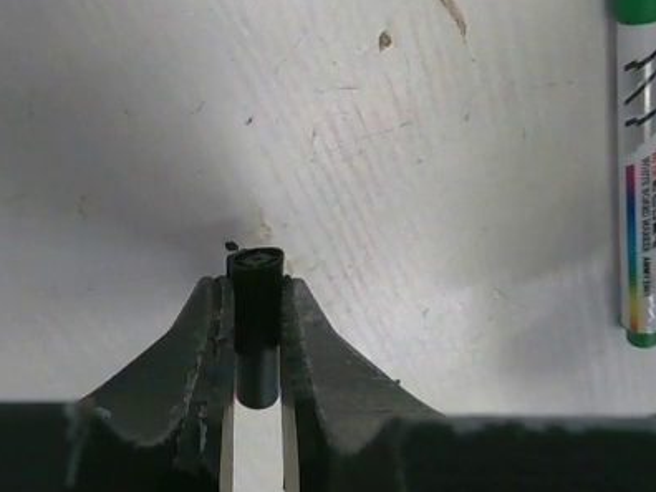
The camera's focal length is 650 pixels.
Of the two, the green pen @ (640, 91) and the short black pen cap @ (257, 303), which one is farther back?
green pen
